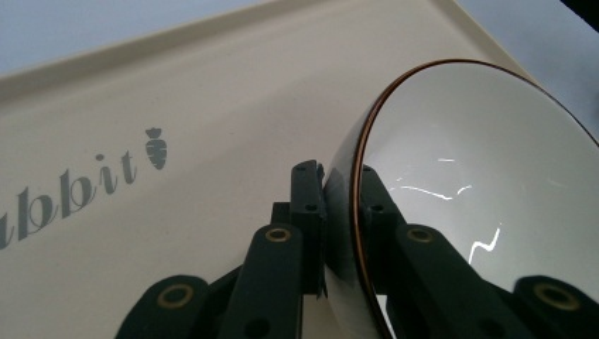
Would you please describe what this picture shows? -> A black gripper is holding the brown-edged rim of a glossy white bowl over a cream tray printed with grey lettering and a small carrot design.
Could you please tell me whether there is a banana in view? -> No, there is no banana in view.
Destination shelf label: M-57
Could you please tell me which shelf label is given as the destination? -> Shelf label M-57.
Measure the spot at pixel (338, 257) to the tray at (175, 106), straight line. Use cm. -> 10.9
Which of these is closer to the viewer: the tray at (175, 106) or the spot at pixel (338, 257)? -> spot at pixel (338, 257)
